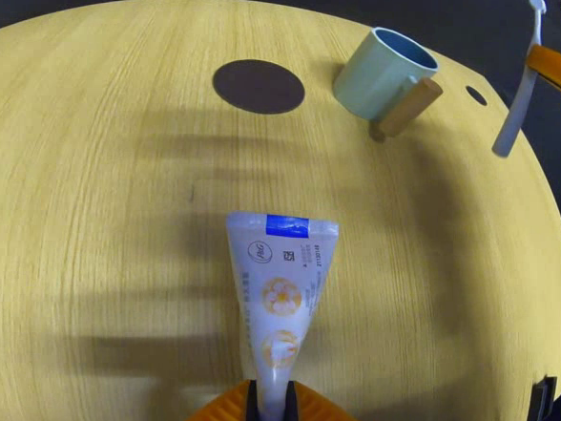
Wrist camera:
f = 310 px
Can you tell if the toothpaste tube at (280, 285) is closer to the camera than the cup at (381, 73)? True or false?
True.

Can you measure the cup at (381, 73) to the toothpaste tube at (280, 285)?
26.8 centimetres.

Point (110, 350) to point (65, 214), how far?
12.0 centimetres.

